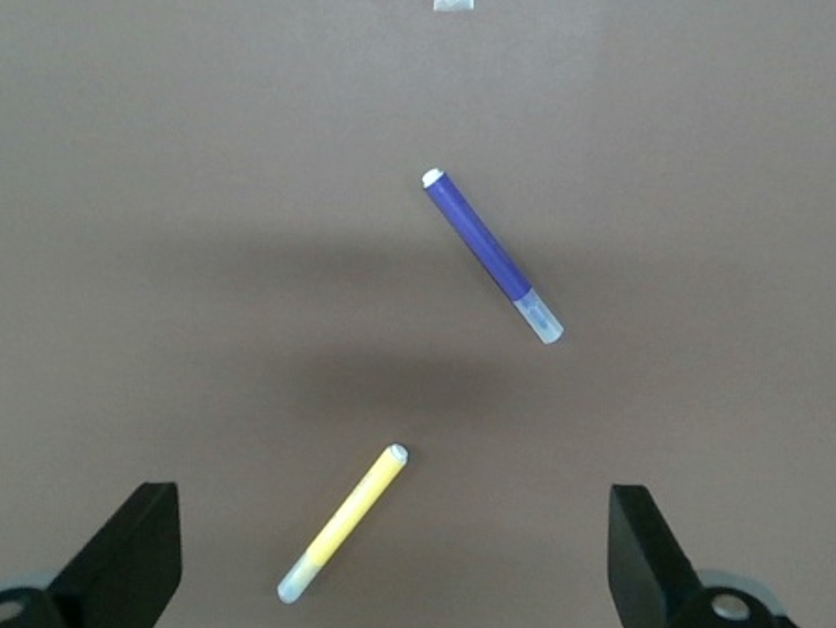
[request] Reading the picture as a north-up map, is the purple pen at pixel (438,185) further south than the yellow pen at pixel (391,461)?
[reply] No.
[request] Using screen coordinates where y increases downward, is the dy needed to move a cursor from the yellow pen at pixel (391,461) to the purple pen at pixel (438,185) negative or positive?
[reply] Negative.
